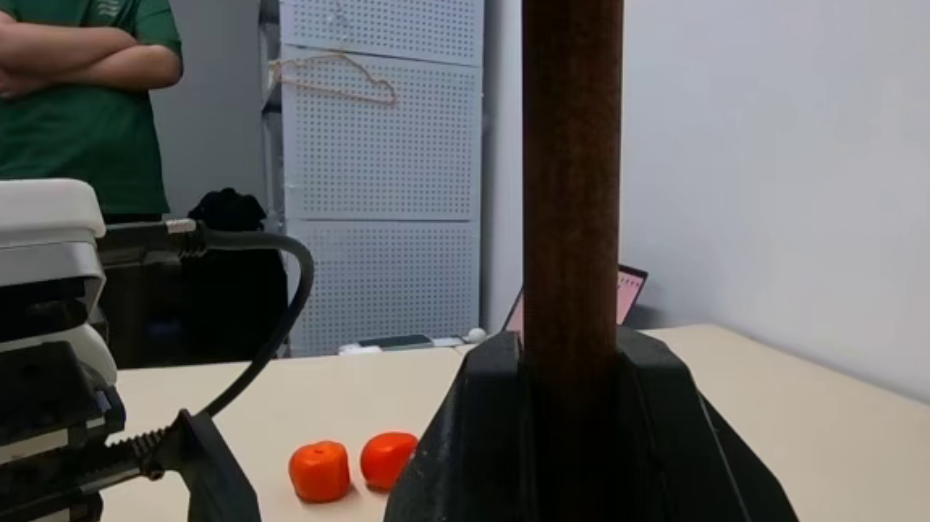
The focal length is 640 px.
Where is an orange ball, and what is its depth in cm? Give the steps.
Position in the image: (319, 469)
Opposite edges: (290, 476), (348, 468)
Span in pixels = √((348 − 290)² + (476 − 468)²) = 59 px
Physical span ≈ 3.7 cm
Depth = focal length × physical span / span in pixels = 640 × 3.7 / 59 = 40.1 cm
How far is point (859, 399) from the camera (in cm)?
62.1
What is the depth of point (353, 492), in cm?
42.7
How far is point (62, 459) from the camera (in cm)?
18.4
